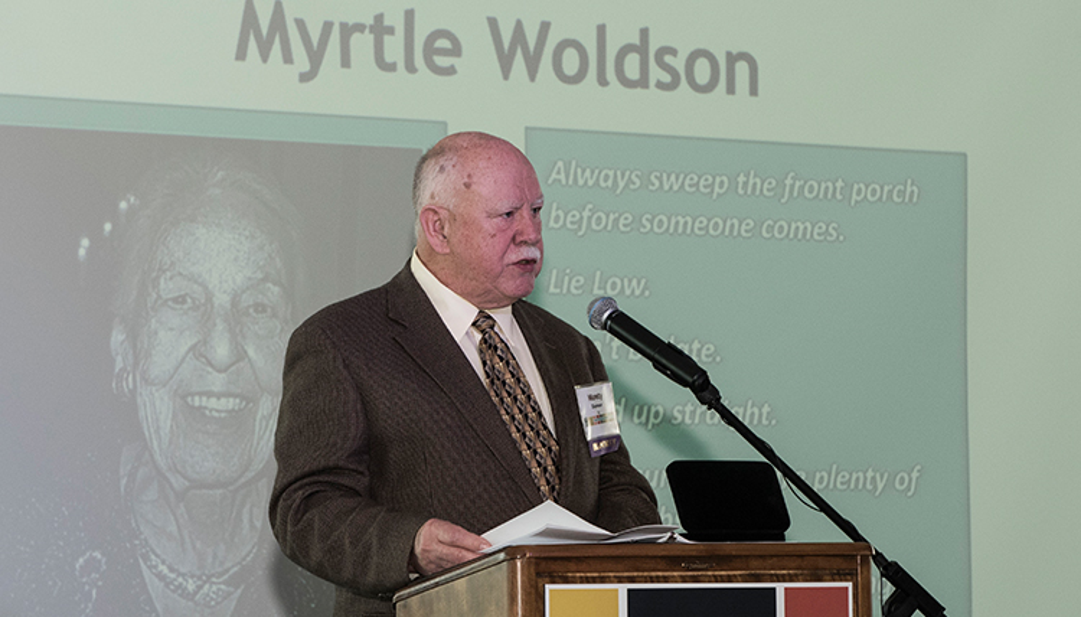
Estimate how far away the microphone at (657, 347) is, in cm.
540.2
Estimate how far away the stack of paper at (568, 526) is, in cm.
419.5
